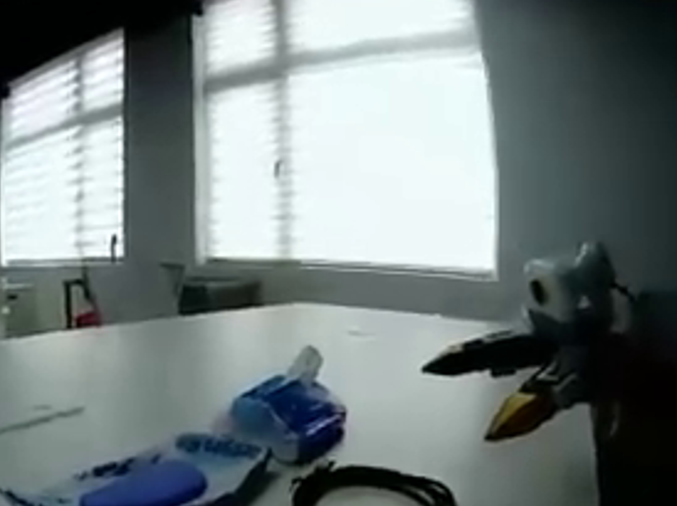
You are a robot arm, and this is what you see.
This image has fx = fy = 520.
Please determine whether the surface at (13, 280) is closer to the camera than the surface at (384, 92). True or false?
False
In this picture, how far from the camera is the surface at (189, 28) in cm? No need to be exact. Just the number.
314
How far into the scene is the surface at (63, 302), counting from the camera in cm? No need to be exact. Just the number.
340
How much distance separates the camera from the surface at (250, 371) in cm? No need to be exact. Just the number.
83
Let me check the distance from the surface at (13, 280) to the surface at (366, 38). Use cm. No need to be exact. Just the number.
342
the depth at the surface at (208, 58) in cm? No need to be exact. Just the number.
313
